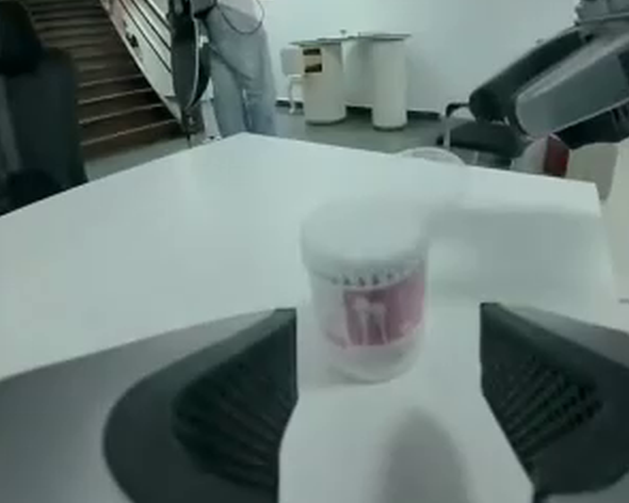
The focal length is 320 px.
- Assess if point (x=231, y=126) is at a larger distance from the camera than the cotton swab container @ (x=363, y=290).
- Yes.
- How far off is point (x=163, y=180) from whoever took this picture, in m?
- Close to 0.430m.
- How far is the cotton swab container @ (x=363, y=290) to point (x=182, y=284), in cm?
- approx 17.7cm
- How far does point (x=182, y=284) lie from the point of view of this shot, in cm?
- 25.4cm or so.
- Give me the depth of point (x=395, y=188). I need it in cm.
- Its depth is about 34.2cm.
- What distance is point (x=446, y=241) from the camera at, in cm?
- It's roughly 25.1cm from the lens.
